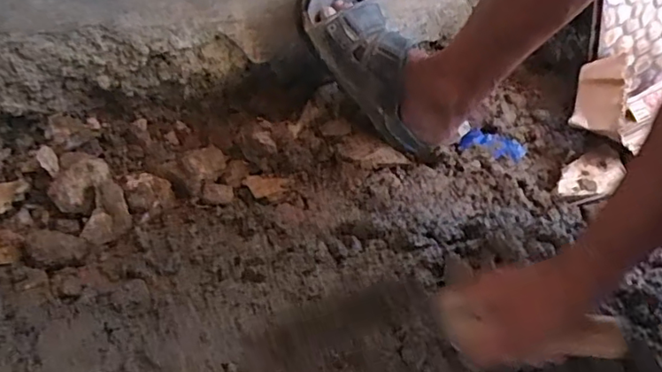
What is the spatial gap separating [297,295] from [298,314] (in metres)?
0.020

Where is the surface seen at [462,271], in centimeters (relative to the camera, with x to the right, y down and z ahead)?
(13.0, 8.4, 57.6)

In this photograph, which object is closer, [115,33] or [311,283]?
[311,283]

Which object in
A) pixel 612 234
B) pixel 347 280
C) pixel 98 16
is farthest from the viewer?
pixel 98 16

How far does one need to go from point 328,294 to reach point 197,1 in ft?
1.218

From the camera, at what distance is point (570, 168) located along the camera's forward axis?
0.728 meters

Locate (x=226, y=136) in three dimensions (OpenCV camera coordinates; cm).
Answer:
(-13.4, -6.3, 74.4)

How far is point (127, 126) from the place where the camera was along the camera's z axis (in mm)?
751

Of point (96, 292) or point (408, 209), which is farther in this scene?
point (408, 209)

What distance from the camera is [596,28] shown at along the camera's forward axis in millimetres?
761

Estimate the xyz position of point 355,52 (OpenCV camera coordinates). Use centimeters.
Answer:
(2.9, -15.6, 68.4)

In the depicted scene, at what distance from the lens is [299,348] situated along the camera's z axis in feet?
1.712

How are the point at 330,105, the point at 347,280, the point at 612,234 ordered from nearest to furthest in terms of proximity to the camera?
1. the point at 612,234
2. the point at 347,280
3. the point at 330,105

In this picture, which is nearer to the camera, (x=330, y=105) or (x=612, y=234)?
(x=612, y=234)

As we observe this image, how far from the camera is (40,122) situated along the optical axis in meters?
0.722

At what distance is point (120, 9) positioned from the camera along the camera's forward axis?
0.650m

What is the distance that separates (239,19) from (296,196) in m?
0.231

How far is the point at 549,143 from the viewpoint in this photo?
78.0cm

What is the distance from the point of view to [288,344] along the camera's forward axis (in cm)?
52.3

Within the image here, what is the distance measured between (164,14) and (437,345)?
18.55 inches

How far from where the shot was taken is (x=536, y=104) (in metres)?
0.831

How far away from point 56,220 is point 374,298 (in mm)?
370

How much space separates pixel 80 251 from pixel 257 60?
324 mm
